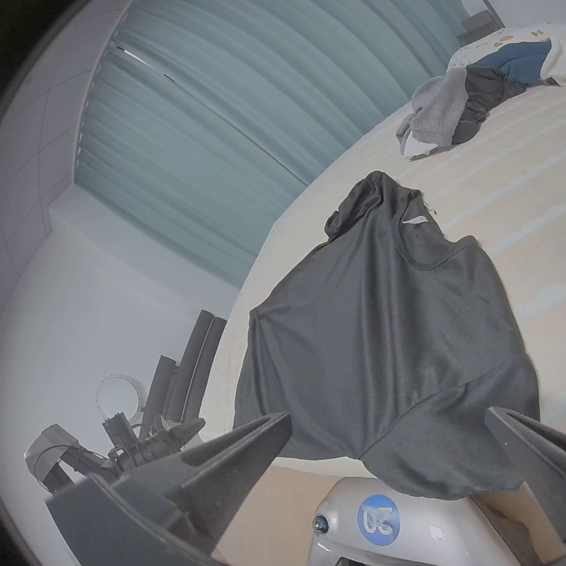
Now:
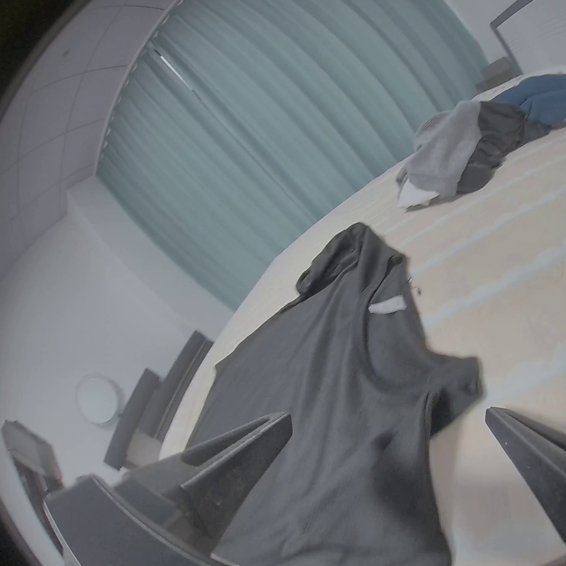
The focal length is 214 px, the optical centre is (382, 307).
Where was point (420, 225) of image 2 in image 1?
[426, 170]
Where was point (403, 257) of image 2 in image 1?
[419, 192]
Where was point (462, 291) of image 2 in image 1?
[465, 206]
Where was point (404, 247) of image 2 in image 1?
[417, 186]
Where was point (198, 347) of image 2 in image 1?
[207, 325]
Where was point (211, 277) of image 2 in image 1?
[210, 255]
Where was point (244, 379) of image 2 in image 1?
[292, 312]
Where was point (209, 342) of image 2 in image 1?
[218, 318]
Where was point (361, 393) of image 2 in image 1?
[410, 273]
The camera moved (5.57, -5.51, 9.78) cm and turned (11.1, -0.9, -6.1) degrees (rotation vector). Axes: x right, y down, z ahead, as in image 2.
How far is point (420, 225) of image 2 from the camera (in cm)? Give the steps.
Match in image 1: (426, 170)
Lens distortion: too large to triangulate
Estimated depth ≈ 30.8 cm
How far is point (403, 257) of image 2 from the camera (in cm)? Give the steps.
Match in image 1: (419, 192)
Lens distortion: too large to triangulate
Estimated depth ≈ 26.0 cm
